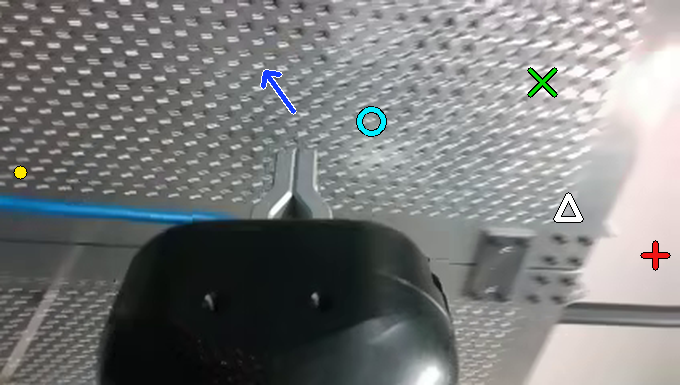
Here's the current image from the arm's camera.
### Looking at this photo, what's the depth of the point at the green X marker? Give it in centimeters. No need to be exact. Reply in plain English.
The distance between the lens and the point at the green X marker is 43 cm.

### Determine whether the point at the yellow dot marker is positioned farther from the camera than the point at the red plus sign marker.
No

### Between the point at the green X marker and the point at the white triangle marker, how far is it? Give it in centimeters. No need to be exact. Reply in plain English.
Between the point at the white triangle marker and the point at the green X marker, the distance is 15 cm.

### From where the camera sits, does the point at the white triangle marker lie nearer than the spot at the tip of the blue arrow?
No

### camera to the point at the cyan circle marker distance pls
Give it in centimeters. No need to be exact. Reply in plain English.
The distance between the lens and the point at the cyan circle marker is 44 cm.

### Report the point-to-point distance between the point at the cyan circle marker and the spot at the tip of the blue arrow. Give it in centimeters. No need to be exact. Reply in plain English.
A string stretched from the point at the cyan circle marker to the spot at the tip of the blue arrow would measure 10 cm.

